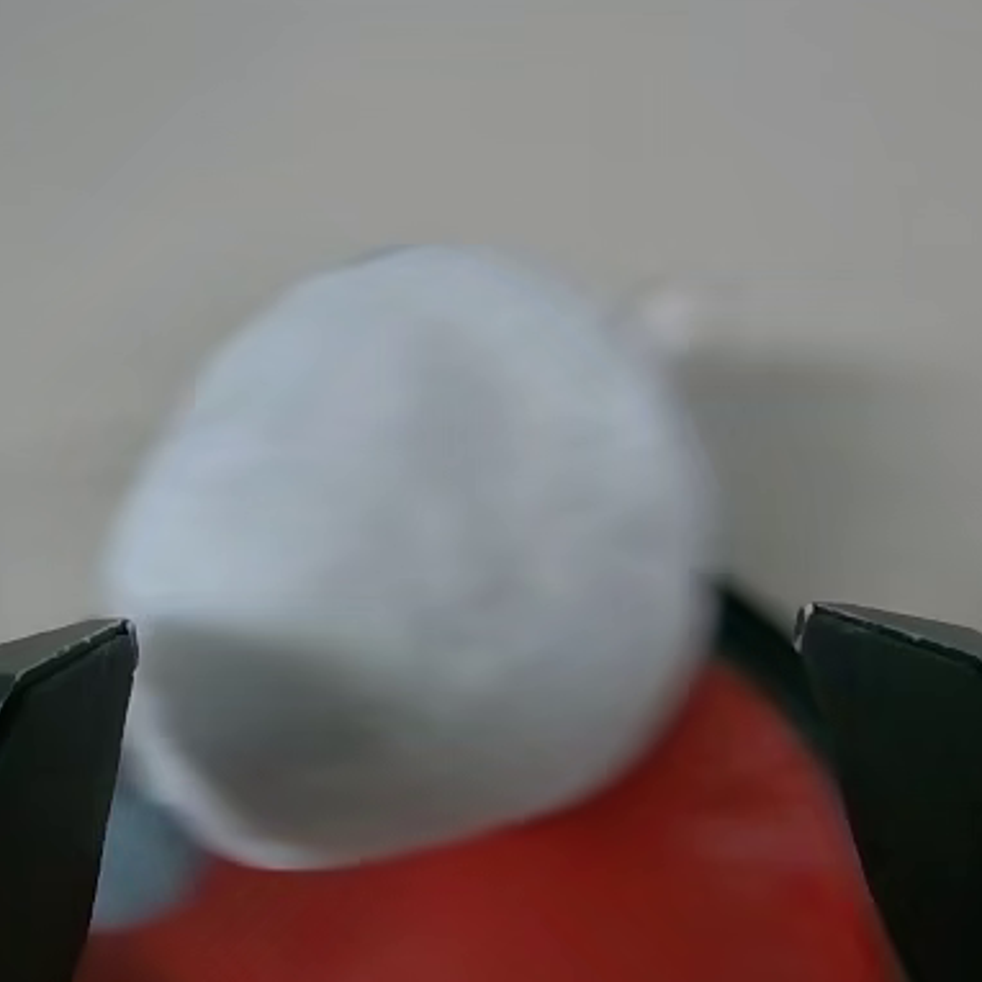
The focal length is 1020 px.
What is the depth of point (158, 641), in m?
0.11
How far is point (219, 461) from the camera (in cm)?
11.4
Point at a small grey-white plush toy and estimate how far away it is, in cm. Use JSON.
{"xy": [407, 564], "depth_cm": 10.5}
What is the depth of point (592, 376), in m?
0.11
